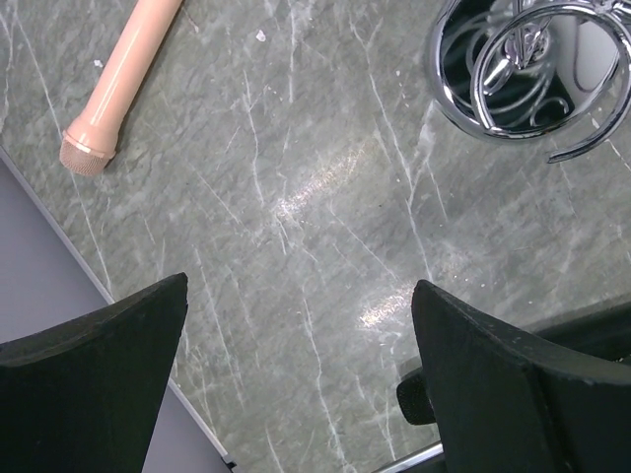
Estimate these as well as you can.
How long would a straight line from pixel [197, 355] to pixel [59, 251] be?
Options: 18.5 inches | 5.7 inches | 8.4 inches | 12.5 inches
8.4 inches
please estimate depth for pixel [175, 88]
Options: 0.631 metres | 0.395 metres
0.395 metres
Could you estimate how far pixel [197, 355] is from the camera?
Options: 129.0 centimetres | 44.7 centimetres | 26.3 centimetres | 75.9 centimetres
44.7 centimetres
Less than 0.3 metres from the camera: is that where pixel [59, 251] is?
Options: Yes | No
No
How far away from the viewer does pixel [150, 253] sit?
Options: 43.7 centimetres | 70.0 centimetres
43.7 centimetres
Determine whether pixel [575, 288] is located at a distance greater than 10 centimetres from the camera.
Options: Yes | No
Yes
